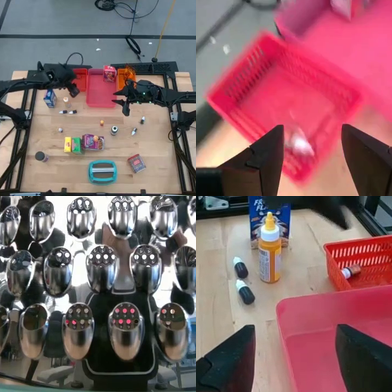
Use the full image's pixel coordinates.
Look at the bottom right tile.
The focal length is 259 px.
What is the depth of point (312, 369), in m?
0.322
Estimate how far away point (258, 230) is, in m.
0.469
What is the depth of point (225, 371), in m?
0.066
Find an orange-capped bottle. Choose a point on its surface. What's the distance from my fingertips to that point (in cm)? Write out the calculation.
Where the fingertips would meet: pixel (294, 334), depth ≈ 10.9 cm
Orange-capped bottle: pixel (269, 253), depth ≈ 38.9 cm
Forward = object depth - fingertip depth = 38.9 - 10.9 = 28.0 cm
Right of the fingertips ≈ -1.1 cm
Down from the fingertips ≈ -7.4 cm
Total distance = √(forward² + right² + down²) = √(28.0² + (-1.1)² + (-7.4)²) = 29.0 cm
